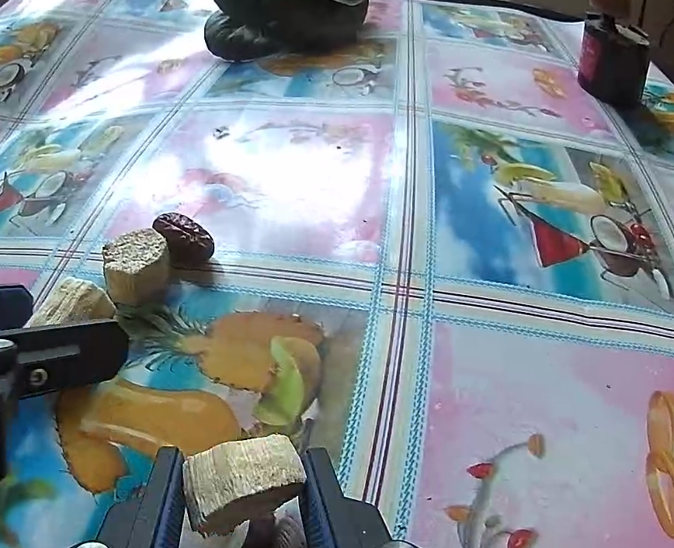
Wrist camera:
I want to know how far the spot at pixel (552, 103) is from the camera.
roughly 303 mm
I want to know how far the spot at pixel (480, 199) is from the camera.
roughly 221 mm
I want to know how far the spot at pixel (161, 36) is from the camera.
roughly 387 mm
